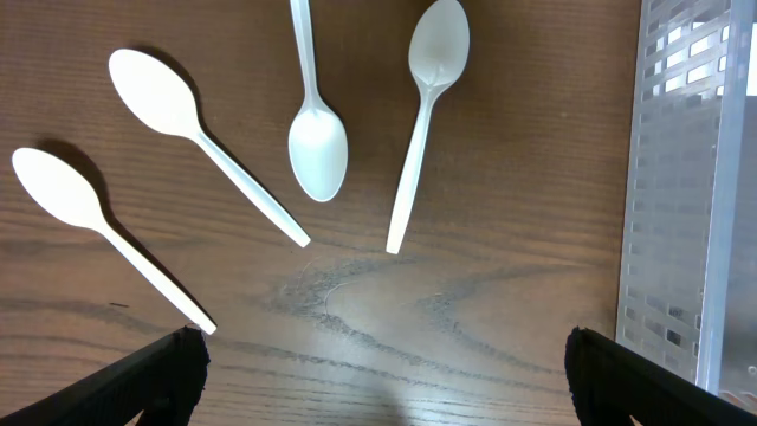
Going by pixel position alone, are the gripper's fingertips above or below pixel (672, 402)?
above

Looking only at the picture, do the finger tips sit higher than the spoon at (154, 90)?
no

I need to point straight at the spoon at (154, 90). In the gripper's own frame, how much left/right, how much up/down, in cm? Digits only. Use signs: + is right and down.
-14.6, -3.5

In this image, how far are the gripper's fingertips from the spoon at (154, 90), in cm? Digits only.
23.7

